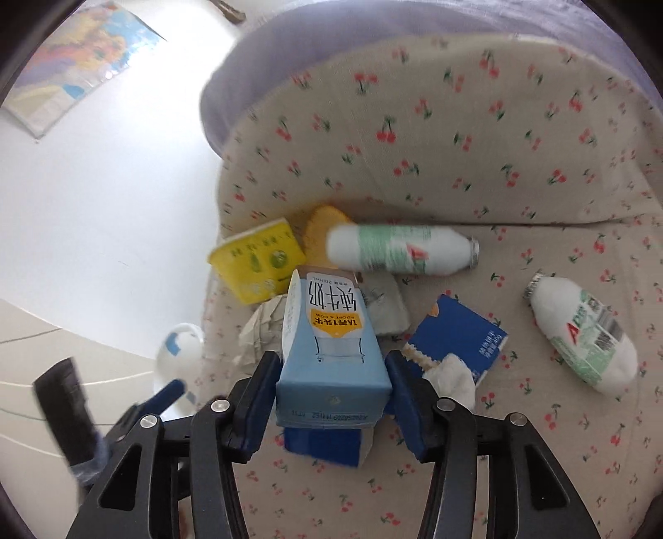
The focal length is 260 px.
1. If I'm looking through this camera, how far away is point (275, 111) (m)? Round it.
0.15 meters
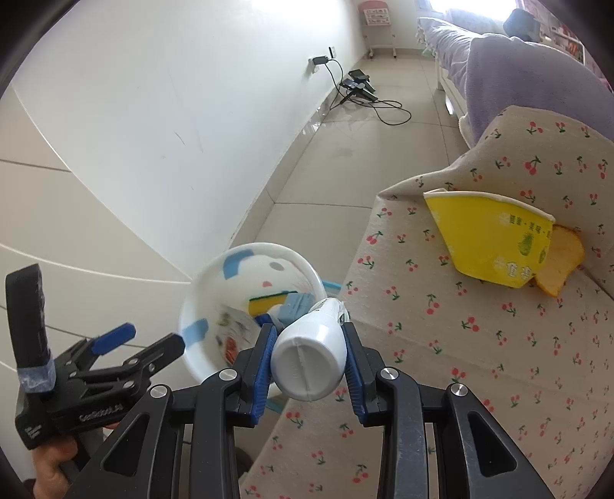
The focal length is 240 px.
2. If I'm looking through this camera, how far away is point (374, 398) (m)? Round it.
0.07 meters
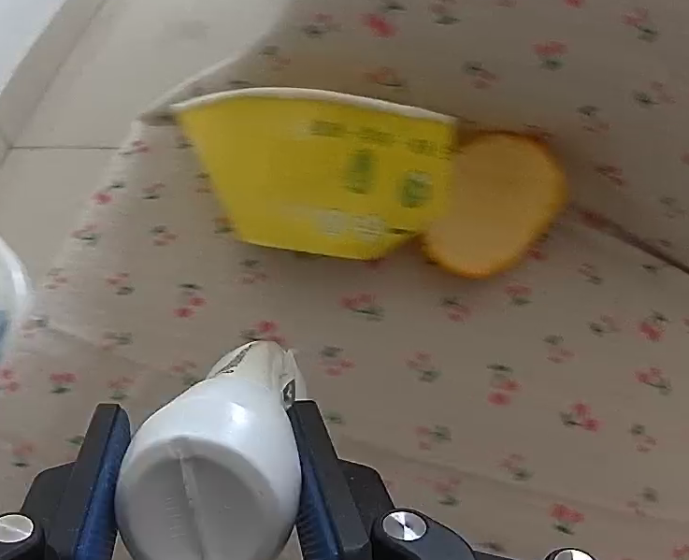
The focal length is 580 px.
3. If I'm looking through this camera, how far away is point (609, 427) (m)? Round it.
0.24 meters
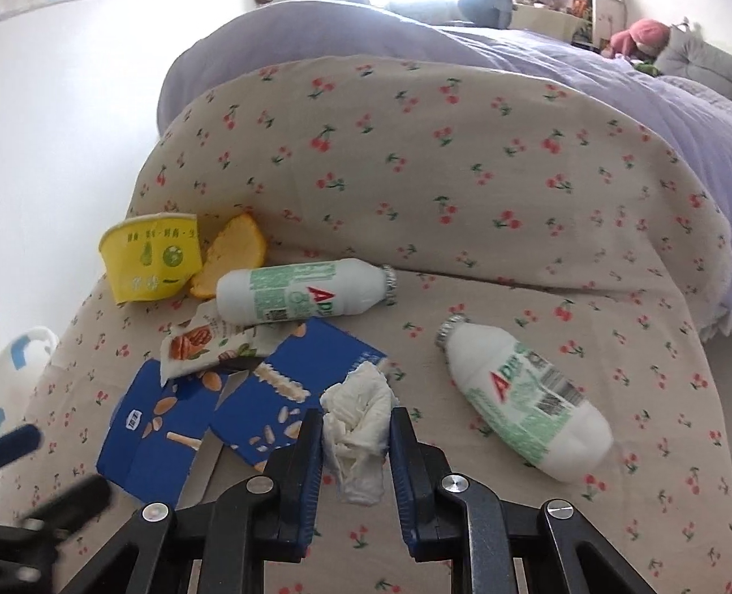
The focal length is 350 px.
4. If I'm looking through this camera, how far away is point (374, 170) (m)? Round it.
0.21 meters
